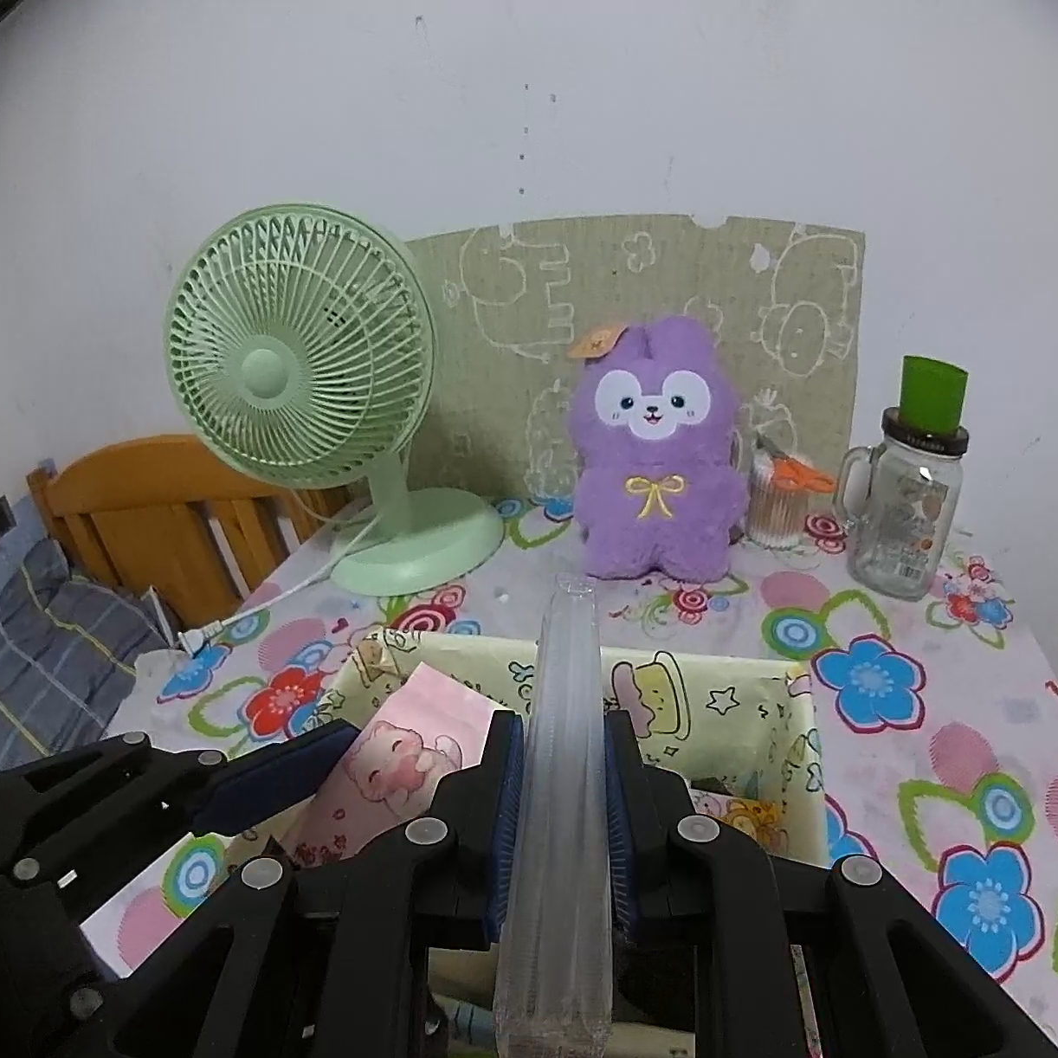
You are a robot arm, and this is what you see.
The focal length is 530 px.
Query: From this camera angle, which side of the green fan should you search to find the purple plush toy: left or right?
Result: right
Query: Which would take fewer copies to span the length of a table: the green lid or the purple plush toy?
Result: the purple plush toy
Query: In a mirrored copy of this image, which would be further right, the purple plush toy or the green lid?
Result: the purple plush toy
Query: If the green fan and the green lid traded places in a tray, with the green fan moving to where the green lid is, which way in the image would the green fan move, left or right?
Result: right
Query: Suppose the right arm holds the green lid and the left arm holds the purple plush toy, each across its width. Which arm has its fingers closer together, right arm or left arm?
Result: right arm
